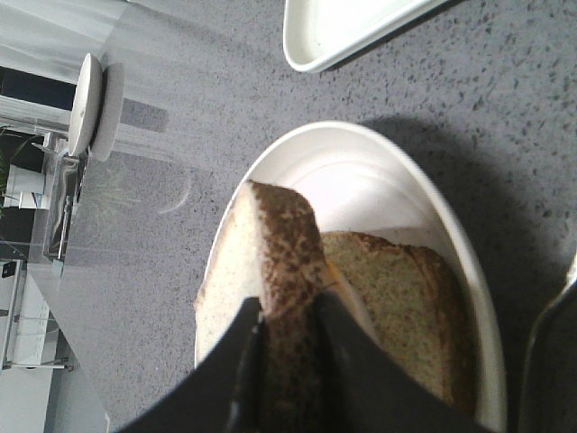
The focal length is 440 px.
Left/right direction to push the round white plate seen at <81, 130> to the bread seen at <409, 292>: right.
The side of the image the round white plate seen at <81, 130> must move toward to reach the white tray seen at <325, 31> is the right.
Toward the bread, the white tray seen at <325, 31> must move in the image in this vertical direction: down.
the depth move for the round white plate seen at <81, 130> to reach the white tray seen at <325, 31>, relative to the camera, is closer
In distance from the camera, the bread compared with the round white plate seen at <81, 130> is closer.
